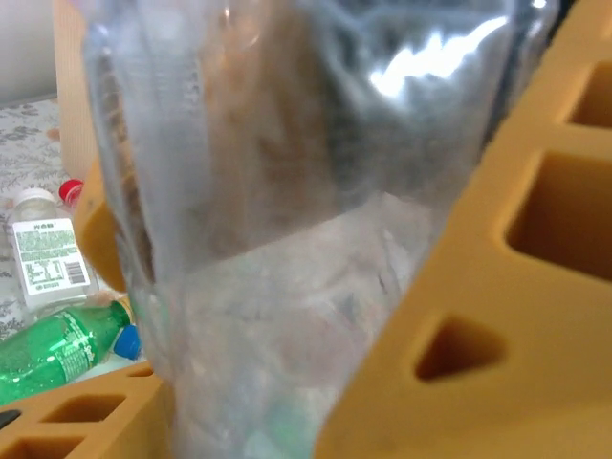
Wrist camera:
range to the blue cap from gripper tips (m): 0.321
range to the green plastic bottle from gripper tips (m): 0.307
